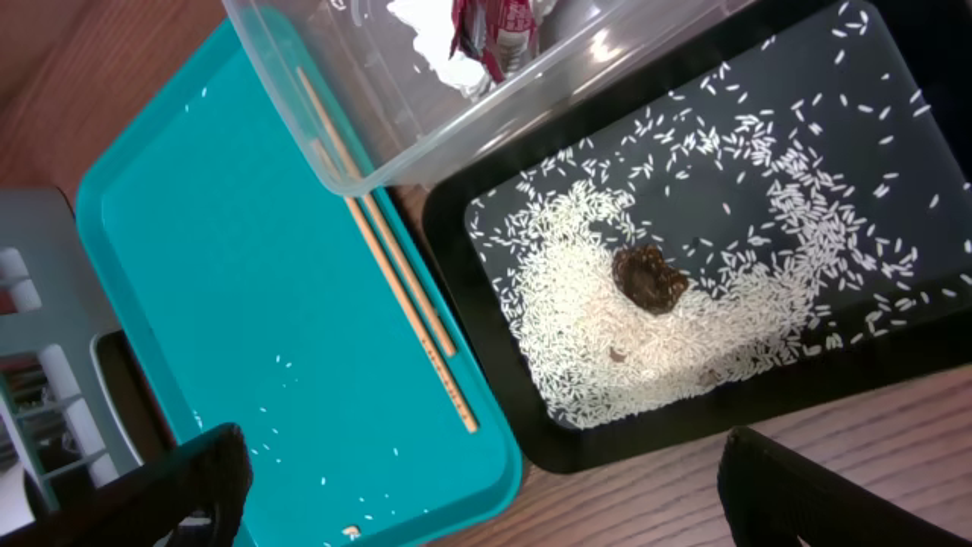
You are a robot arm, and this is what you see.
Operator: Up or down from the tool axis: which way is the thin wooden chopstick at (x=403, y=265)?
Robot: Down.
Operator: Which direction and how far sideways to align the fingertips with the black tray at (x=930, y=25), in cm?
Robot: 20.8 centimetres to the right.
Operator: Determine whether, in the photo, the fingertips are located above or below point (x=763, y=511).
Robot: Above.
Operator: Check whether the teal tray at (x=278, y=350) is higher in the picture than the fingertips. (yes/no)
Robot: Yes.
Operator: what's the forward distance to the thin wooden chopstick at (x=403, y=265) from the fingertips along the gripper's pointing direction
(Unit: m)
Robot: 0.243 metres.
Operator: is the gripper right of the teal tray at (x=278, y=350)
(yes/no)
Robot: Yes.
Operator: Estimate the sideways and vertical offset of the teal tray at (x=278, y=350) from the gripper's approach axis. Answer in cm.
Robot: 16.8 centimetres to the left, then 15.4 centimetres down.
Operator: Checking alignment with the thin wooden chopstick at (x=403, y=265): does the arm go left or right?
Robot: Left.
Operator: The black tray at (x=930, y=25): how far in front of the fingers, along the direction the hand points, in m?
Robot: 0.186 metres.
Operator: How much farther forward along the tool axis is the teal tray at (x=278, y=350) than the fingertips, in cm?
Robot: 26.5 centimetres.
